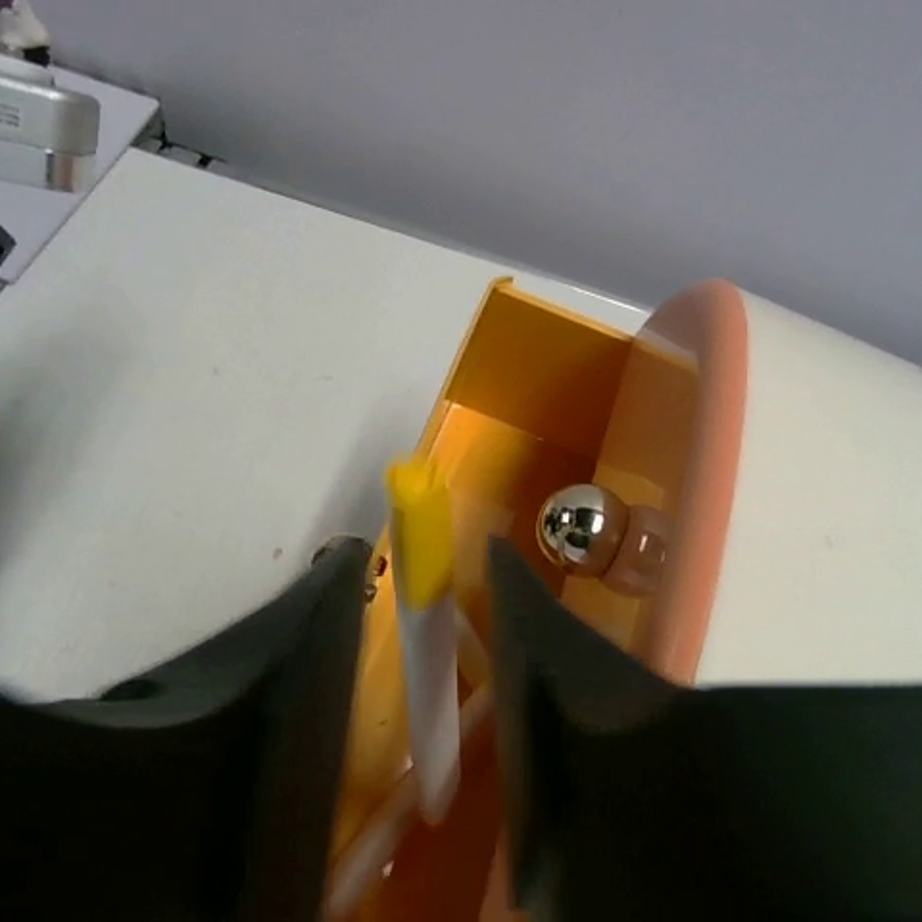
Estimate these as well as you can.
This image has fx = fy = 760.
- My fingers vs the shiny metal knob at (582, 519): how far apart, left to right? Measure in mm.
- right by 36 mm
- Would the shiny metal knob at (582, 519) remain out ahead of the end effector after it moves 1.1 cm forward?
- yes
